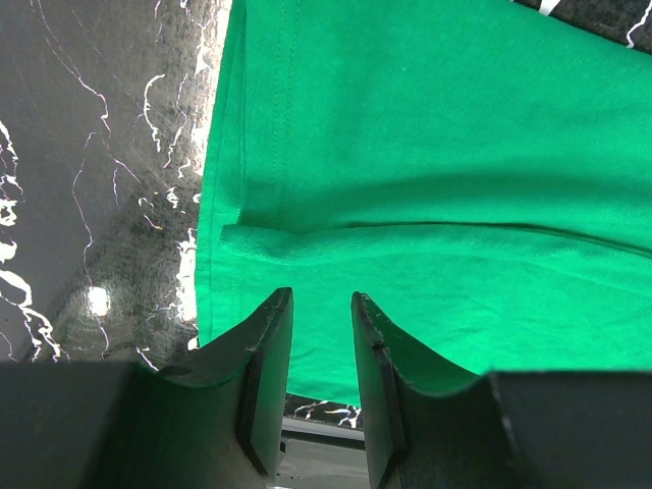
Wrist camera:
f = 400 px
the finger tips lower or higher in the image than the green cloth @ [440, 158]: lower
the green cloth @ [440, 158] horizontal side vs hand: right
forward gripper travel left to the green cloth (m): 0.080
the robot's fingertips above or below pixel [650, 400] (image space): above
